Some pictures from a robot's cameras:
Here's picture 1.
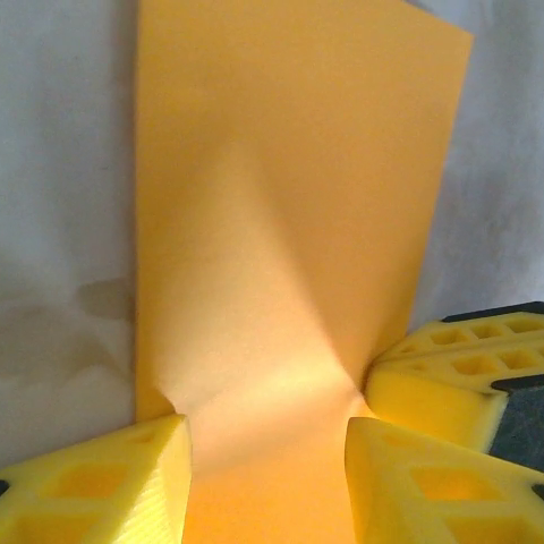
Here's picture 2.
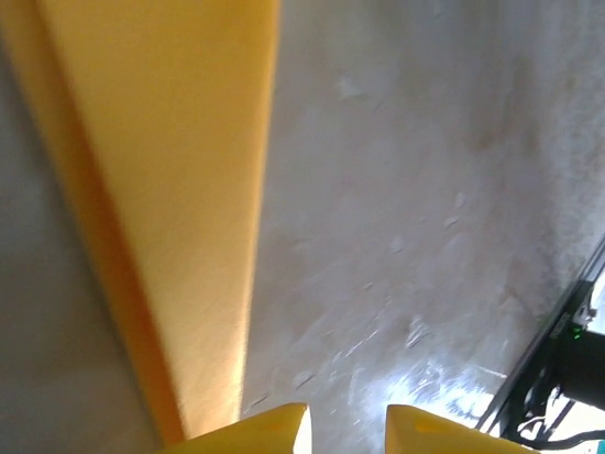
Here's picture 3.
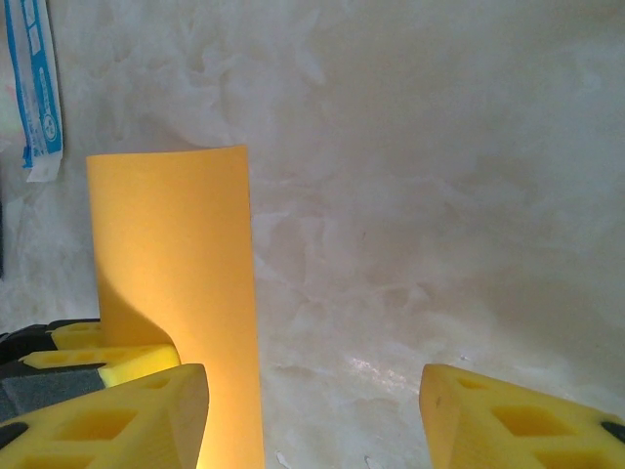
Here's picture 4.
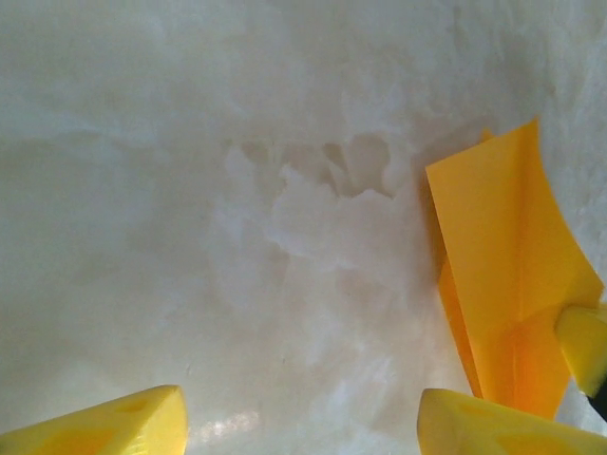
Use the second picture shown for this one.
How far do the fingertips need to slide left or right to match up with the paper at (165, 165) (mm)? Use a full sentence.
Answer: The arm's lateral step to align the jaws with the paper at (165, 165) is 34 mm left.
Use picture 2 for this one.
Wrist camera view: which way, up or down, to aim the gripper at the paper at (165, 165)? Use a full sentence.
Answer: The gripper, to aim squarely at the paper at (165, 165), must move in the image up.
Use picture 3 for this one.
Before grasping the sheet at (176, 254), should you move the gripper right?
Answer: Nope
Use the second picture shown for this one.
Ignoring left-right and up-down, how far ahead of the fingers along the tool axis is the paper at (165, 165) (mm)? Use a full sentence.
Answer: Along the tool axis, the paper at (165, 165) sits beyond the tool tip by 11 mm.
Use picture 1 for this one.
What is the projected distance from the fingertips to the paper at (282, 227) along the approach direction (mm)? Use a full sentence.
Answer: The gripper's remaining advance to be level with the paper at (282, 227) is 29 mm.
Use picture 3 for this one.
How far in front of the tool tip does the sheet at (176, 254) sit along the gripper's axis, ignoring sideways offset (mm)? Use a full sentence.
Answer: Along the gripper's pointing direction, the sheet at (176, 254) lies ahead of the fingertips by 87 mm.
